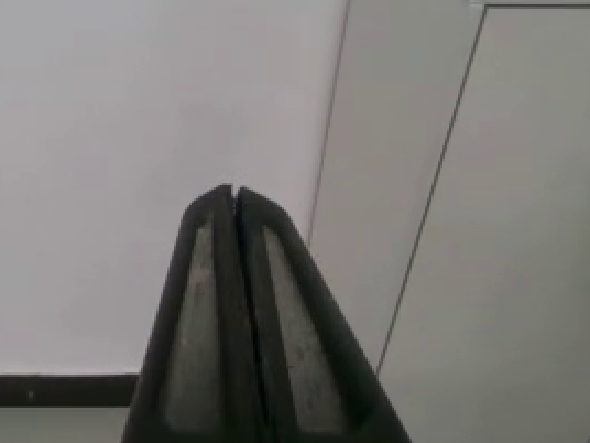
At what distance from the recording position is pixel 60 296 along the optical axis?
758mm

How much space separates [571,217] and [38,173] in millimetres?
455

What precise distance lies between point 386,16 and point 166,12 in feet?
0.630

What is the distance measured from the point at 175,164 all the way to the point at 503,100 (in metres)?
0.347

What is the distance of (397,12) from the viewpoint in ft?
1.635

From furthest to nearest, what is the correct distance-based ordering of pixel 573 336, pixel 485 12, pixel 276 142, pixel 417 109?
pixel 276 142 > pixel 573 336 > pixel 417 109 > pixel 485 12

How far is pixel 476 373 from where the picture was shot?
583mm

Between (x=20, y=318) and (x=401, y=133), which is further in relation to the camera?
(x=20, y=318)

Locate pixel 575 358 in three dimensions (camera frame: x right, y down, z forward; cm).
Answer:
(21.2, 10.5, 58.8)

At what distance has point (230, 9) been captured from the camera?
2.010ft

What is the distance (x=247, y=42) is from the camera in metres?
0.629

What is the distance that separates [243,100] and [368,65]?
14.0 centimetres

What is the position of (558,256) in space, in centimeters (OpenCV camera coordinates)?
(17.3, 2.4, 51.5)

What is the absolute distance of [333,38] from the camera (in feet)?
2.099

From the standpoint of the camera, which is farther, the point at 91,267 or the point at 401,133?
the point at 91,267

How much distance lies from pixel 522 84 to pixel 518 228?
0.351ft

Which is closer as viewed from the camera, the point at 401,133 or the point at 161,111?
the point at 401,133

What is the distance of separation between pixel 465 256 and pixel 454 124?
0.107 meters

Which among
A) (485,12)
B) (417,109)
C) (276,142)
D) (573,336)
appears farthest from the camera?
(276,142)

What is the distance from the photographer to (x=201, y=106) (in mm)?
655

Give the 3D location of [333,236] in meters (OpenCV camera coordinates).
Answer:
(0.032, 0.014, 0.670)

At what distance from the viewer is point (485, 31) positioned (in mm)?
396

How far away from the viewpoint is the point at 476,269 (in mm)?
509
